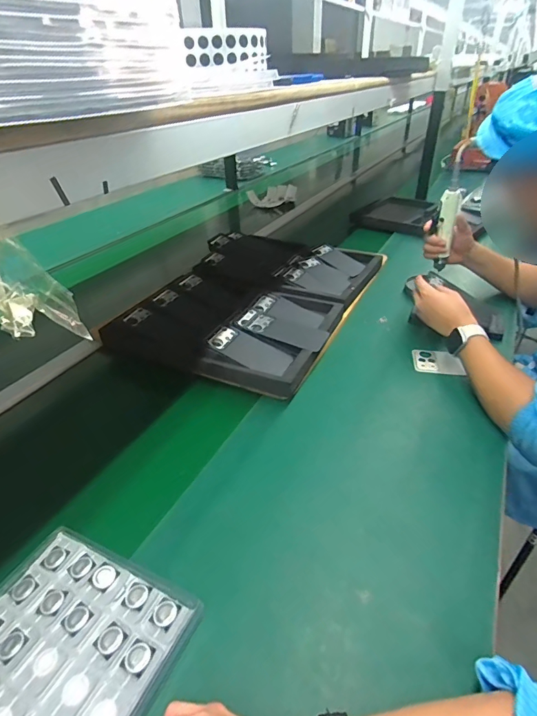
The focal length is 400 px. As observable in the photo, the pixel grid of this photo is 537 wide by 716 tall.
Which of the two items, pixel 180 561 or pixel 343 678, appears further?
pixel 180 561

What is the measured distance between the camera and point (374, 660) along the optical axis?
1.279ft

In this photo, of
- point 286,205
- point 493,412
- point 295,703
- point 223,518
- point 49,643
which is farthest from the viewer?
point 286,205

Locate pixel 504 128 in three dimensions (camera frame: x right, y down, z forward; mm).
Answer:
(353, -343, 599)

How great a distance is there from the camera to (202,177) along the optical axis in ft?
7.206

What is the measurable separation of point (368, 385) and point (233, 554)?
38.1 centimetres

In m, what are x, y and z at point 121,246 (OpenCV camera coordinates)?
(-0.582, -0.443, 1.585)

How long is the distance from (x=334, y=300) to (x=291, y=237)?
1.408 meters

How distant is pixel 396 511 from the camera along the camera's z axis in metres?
0.515

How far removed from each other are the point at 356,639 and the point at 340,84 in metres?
0.797

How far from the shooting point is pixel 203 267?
40.91 inches

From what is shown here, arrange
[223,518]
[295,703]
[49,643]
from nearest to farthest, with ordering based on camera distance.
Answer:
[295,703] → [49,643] → [223,518]

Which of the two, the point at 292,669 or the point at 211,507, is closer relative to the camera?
the point at 292,669

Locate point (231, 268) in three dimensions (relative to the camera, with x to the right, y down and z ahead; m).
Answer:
(-0.094, -0.230, 1.026)

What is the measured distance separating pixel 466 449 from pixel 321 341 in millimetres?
301

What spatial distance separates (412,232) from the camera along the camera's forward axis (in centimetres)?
133.6

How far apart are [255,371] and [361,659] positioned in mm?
425

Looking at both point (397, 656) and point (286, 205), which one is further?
point (286, 205)

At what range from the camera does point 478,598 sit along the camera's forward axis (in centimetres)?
42.4

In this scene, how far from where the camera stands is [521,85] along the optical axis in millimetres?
592

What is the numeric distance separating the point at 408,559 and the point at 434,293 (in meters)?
0.490

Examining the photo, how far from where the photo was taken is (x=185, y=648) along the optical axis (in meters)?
0.392

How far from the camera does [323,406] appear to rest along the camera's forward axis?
0.659m
